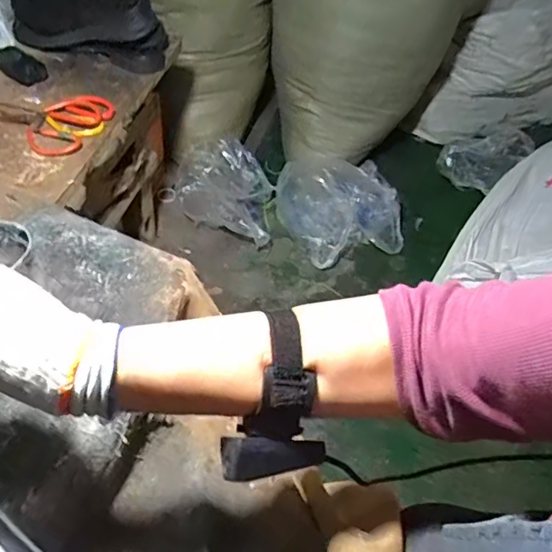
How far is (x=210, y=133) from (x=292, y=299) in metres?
0.621

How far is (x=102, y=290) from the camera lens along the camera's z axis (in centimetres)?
56.9

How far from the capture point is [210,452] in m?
0.538

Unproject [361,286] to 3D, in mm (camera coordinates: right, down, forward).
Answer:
(229, 28, 1364)

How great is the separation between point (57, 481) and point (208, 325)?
0.718ft

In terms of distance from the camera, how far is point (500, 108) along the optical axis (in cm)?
170.3

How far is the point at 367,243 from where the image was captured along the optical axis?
1.410m

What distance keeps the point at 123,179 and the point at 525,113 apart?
1.424 m

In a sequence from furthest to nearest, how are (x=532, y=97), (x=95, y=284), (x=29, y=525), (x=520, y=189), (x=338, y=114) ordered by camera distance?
(x=532, y=97), (x=338, y=114), (x=520, y=189), (x=95, y=284), (x=29, y=525)

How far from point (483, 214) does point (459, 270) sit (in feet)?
0.765

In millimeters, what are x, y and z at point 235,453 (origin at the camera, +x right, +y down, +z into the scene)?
(-27, 118, 338)

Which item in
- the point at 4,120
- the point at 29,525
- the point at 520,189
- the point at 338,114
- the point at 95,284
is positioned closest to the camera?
the point at 29,525

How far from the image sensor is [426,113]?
1.715 metres

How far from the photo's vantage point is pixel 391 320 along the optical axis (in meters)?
0.346

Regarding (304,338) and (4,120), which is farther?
(4,120)

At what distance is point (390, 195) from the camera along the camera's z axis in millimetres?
1399

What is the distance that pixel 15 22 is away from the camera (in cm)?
102.9

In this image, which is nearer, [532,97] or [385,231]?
[385,231]

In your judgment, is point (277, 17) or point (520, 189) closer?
point (520, 189)

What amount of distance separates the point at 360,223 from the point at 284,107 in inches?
18.63

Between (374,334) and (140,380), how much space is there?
6.10 inches

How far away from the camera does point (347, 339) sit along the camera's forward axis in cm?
34.2

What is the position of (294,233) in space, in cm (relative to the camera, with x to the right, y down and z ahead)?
(5.2, -12.0, 144.3)
